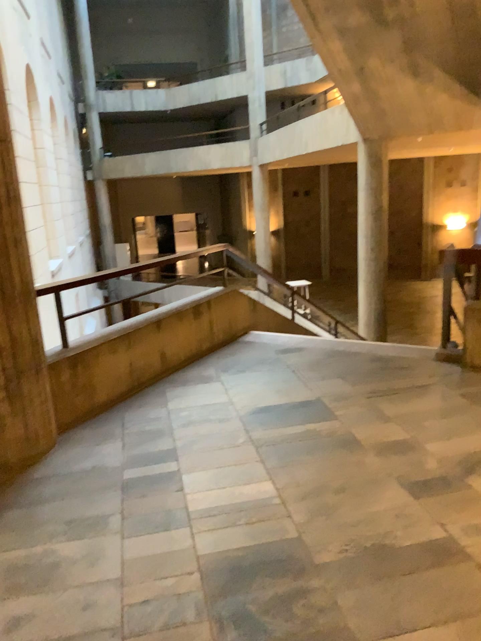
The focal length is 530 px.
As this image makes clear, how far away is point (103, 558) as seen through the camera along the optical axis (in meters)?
2.23

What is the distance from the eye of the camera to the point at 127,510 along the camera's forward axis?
2551 millimetres

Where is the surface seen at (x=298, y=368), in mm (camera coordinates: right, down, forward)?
(485, 452, 4398)

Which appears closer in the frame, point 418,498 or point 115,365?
point 418,498

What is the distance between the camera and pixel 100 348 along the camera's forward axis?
149 inches

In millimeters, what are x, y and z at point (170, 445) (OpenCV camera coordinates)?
(-412, 789, 3174)

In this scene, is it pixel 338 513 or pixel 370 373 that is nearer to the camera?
pixel 338 513

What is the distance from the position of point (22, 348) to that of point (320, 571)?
1.96 meters

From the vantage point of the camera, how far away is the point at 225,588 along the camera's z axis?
2.03 m

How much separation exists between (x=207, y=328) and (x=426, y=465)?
258 centimetres

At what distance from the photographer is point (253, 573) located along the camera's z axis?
2.10 m

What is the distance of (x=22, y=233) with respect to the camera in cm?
298

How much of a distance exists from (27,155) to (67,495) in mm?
2604

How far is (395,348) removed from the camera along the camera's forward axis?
4.84 meters

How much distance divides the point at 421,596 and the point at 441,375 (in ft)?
7.74

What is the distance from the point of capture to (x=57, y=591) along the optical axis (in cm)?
205

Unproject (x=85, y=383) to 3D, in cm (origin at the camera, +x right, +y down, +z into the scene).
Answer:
(-106, 48, 364)

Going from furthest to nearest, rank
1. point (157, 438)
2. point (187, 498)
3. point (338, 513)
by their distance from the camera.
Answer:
point (157, 438)
point (187, 498)
point (338, 513)

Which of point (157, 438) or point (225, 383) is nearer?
point (157, 438)

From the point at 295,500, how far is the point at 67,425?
166 cm

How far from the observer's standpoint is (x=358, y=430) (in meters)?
3.24

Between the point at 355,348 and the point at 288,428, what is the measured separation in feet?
5.81

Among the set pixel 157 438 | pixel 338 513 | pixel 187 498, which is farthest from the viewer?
pixel 157 438
